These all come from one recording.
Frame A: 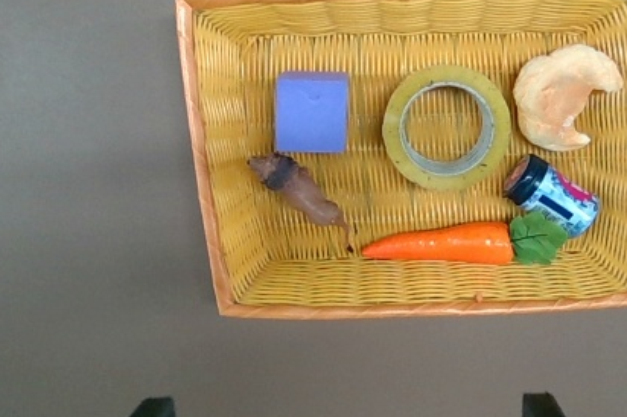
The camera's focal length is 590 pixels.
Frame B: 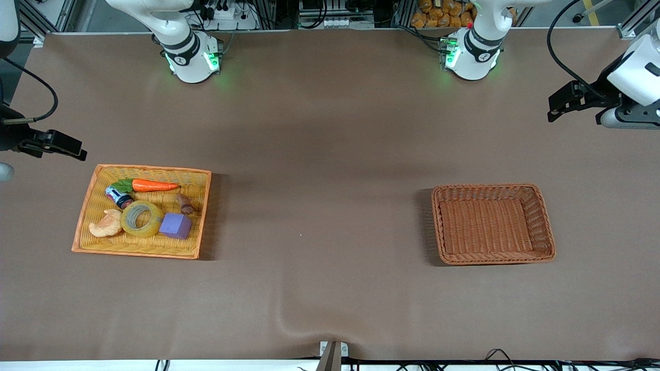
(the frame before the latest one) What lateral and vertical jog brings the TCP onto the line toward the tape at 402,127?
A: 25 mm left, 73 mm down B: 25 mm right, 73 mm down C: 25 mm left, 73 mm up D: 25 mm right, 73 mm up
D
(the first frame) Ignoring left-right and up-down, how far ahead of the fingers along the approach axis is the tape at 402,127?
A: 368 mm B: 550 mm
A
